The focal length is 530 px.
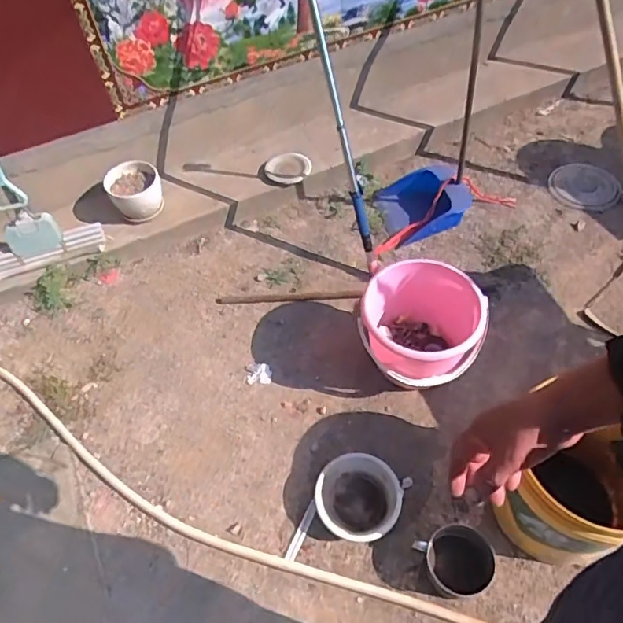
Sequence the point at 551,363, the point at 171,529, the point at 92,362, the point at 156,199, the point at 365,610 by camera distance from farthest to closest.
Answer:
1. the point at 156,199
2. the point at 92,362
3. the point at 551,363
4. the point at 171,529
5. the point at 365,610

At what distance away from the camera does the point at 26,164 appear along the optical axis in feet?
5.419

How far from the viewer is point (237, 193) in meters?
1.868

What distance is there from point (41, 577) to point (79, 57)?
4.447ft

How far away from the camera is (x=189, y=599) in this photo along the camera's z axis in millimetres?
1148

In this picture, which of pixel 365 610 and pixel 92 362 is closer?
pixel 365 610

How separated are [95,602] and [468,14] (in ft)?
6.781

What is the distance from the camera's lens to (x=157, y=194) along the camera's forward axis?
1779 mm

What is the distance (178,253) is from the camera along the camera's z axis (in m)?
1.765

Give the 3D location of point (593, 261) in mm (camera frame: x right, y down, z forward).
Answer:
(818, -145, 1532)

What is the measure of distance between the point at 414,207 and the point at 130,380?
106.0 cm

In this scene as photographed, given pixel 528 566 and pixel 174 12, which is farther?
pixel 174 12

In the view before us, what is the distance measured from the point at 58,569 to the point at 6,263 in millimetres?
907

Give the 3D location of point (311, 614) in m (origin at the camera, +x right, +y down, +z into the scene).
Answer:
(-0.001, 0.645, 1.121)

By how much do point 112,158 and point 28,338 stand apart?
0.664 metres

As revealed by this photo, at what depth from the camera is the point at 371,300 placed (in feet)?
4.548

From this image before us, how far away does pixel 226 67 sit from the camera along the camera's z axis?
68.78 inches

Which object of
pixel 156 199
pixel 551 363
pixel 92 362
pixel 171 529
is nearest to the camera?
pixel 171 529

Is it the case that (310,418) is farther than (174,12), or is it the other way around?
(174,12)

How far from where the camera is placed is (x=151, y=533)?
122.9 centimetres

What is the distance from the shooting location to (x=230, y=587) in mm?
1150

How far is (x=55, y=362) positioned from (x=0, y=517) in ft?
1.460

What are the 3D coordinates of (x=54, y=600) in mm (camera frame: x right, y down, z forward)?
(-560, 631, 1148)
